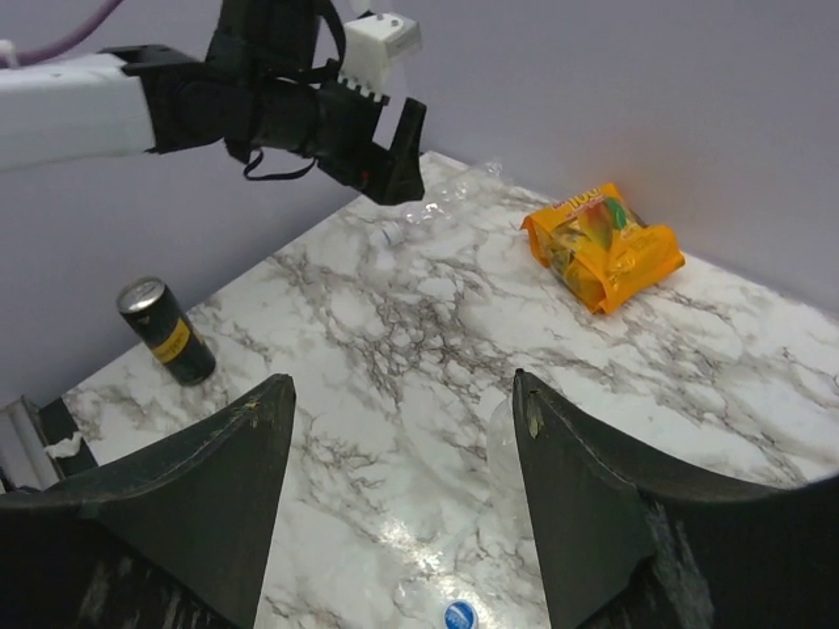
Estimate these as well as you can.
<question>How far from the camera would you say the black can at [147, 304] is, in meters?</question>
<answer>About 0.548 meters.</answer>
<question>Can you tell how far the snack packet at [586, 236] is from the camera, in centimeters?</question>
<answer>About 63.9 centimeters.</answer>
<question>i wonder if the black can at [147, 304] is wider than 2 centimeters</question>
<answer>Yes.</answer>
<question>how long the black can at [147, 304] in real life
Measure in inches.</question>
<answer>About 5.9 inches.</answer>
